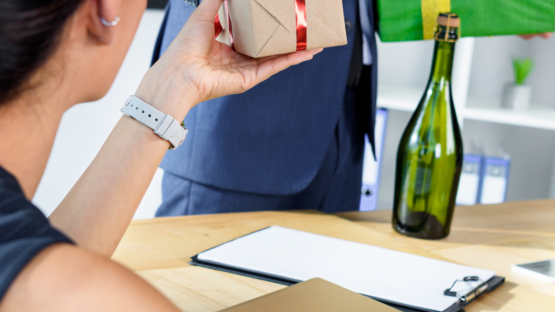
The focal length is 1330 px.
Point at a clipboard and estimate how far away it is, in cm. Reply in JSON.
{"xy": [352, 270], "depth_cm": 153.3}
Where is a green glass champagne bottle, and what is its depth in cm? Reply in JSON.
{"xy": [430, 148], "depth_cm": 173.1}
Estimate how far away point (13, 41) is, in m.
1.034
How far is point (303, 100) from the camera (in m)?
1.979
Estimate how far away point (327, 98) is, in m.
1.998
